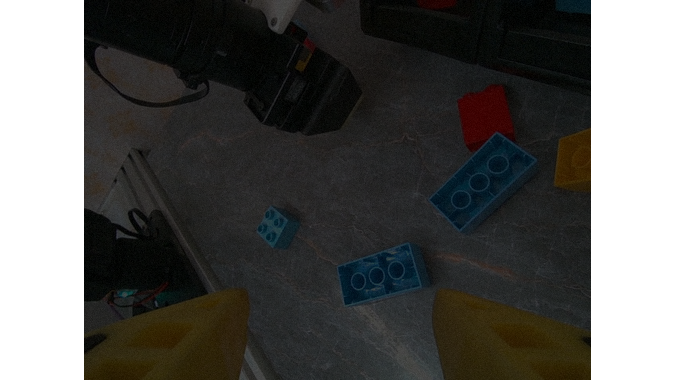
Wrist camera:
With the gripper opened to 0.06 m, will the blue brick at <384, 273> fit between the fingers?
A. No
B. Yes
B
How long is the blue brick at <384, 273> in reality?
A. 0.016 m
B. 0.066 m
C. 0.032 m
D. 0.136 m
B
